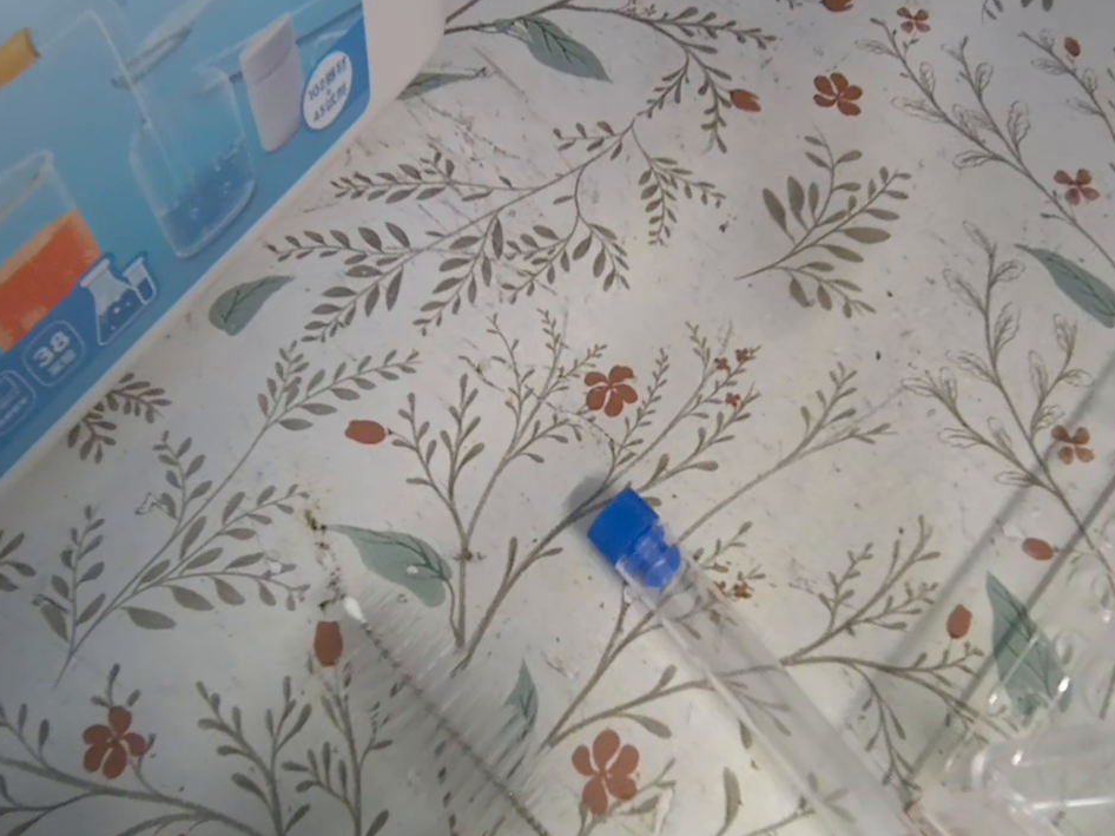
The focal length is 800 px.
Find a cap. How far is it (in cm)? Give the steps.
Pixel: (625, 530)
Edges: (604, 508), (674, 578)
Span in pixels = sqrt((674 - 604)^2 + (578 - 508)^2) = 99 px
Actual span ≈ 2.2 cm
Depth = focal length * actual span / span in pixels = 800 * 2.2 / 99 = 17.8 cm
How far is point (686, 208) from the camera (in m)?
0.23
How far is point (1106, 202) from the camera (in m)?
0.25
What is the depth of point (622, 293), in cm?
22.1
